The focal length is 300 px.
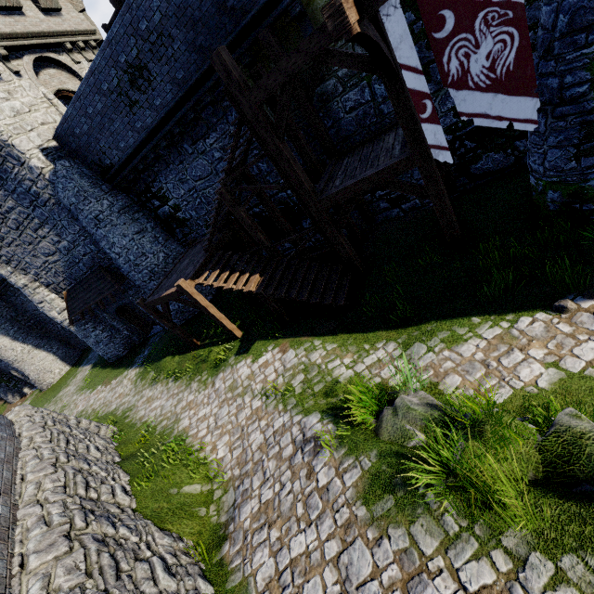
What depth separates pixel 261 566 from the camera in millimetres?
4922

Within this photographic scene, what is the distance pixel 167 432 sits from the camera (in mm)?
10227

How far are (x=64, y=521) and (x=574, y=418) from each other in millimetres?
7570

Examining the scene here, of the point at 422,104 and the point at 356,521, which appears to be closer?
the point at 356,521

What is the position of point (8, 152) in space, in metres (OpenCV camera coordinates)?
(-12.14, -6.08, 12.51)

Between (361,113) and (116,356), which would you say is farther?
(116,356)

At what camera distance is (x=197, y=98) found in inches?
410

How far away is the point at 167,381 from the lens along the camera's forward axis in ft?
44.5

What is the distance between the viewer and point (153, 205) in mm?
15391

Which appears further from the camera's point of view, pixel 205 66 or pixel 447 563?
pixel 205 66

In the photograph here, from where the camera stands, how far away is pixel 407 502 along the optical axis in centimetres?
395

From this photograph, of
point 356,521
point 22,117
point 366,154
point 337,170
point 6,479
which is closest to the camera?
point 356,521

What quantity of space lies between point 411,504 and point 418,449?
78 cm

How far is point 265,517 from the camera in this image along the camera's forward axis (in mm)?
5613

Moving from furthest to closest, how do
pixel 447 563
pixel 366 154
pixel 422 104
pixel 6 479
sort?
pixel 366 154, pixel 6 479, pixel 422 104, pixel 447 563

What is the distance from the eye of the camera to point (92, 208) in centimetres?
1366

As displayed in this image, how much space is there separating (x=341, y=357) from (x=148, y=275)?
11705 millimetres

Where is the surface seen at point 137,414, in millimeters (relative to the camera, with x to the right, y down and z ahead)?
(-6925, 5108, 12922)

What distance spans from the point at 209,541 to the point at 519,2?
34.2ft

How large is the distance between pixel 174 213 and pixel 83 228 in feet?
14.4

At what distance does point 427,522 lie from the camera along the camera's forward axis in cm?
363

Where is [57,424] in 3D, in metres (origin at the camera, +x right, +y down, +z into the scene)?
(-7.72, 4.11, 9.55)

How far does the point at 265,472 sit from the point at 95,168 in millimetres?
15267
